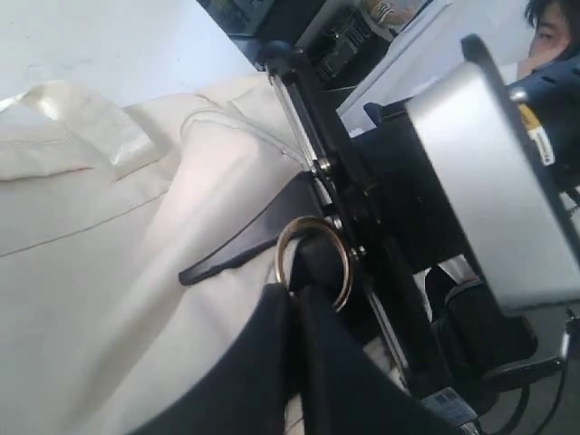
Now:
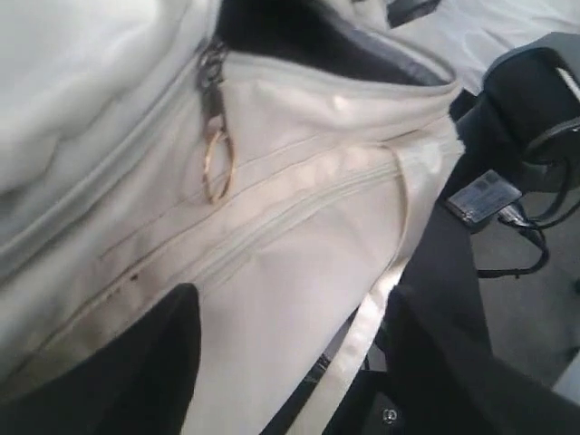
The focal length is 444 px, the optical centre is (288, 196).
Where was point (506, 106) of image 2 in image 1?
[464, 331]
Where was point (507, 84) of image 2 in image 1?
[466, 310]
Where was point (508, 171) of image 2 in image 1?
[466, 391]
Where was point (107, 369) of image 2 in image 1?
on the gripper
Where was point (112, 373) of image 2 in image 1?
on the gripper
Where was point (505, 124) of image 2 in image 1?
[463, 348]
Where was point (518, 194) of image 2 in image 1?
[475, 415]
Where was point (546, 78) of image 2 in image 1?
[500, 313]
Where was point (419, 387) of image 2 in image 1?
on the gripper
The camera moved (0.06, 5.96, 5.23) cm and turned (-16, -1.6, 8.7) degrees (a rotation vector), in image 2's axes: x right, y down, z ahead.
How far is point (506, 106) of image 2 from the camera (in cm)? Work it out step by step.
Same point in image 1: (464, 331)
Lens distortion: small
Without the rotation = (464, 331) rotated by (16, 1.6, -8.7) degrees = (481, 176)
Parallax in y = 176 - 106 = 70 px
Pixels from centre = 176 - 196 = -20 px
Depth = (focal length * move down - pixels from centre * move ahead) / parallax = (444 * 5.96 - (-20) * 5.23) / 70 = (2646.24 - (-104.6)) / 70 = 2750.84 / 70 = 39.3 cm
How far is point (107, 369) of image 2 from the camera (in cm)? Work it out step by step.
Same point in image 1: it moves with the camera, so can't triangulate
Depth: about 7.7 cm
